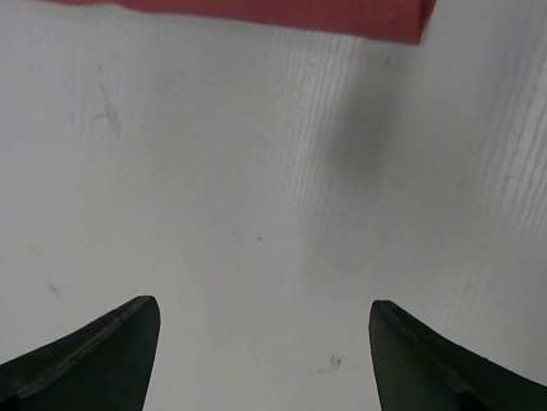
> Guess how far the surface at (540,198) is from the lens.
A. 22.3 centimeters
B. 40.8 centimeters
A. 22.3 centimeters
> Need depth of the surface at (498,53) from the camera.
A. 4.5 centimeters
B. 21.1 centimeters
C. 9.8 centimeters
B. 21.1 centimeters
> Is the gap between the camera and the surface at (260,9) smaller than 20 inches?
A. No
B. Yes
B. Yes
